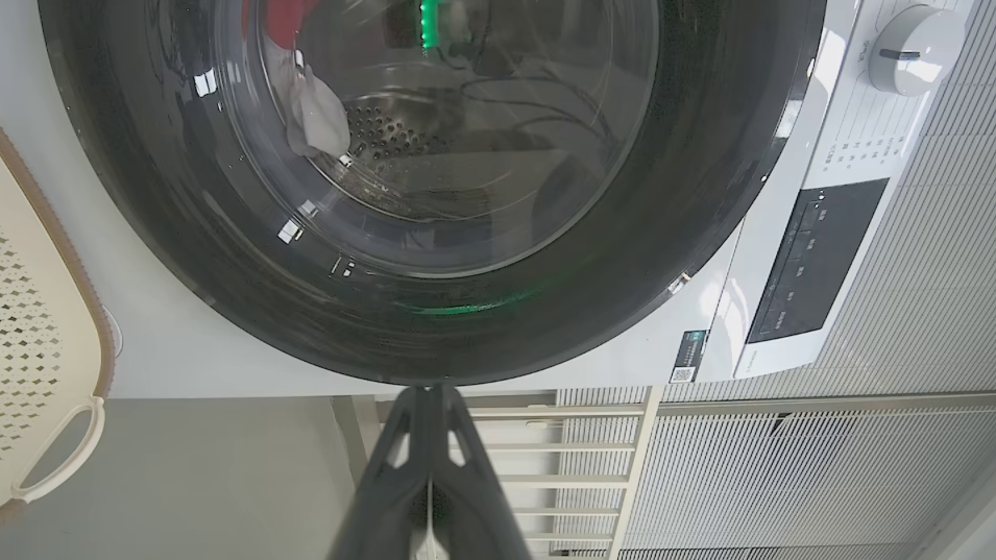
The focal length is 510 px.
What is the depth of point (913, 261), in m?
1.503
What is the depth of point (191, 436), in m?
0.890
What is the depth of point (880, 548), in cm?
238.1
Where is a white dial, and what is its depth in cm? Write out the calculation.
Location: (916, 49)
Edges: (907, 95), (927, 5)
Span in the image = √((927 − 907)² + (95 − 5)²) = 92 px
Physical span ≈ 5.6 cm
Distance from the camera = focal length × physical span / span in the image = 510 × 5.6 / 92 = 31.0 cm
